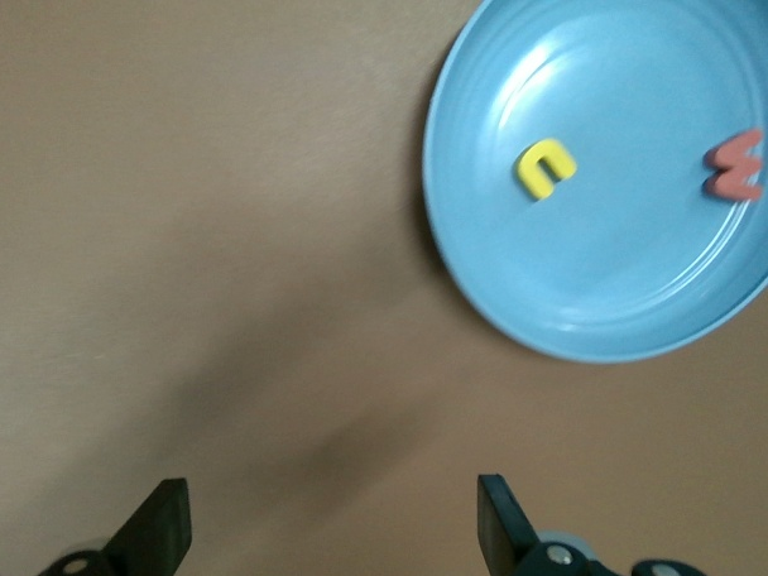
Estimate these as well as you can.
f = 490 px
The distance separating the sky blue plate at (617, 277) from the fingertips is 18.7 cm.
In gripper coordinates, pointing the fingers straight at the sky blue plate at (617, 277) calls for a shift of 14.4 cm to the right and 6.3 cm up.
